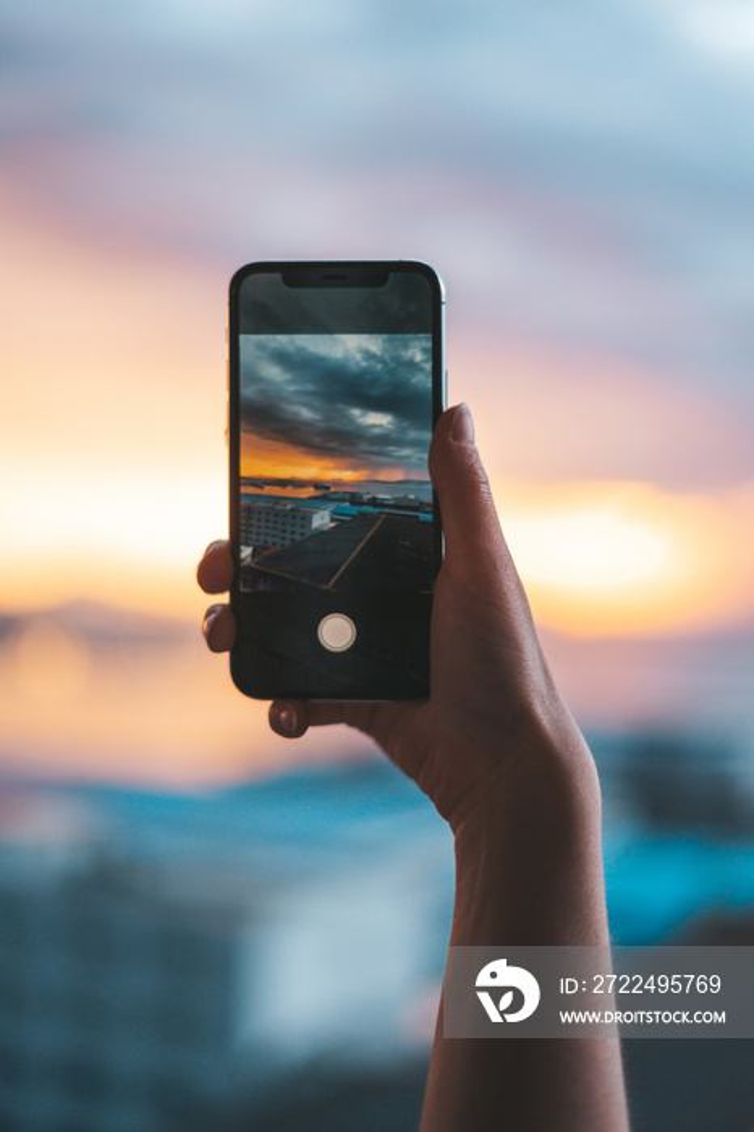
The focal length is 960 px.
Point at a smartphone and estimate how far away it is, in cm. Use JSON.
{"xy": [332, 477], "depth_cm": 31.3}
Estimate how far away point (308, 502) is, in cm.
31.5
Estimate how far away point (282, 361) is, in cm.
31.4
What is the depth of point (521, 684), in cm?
30.0
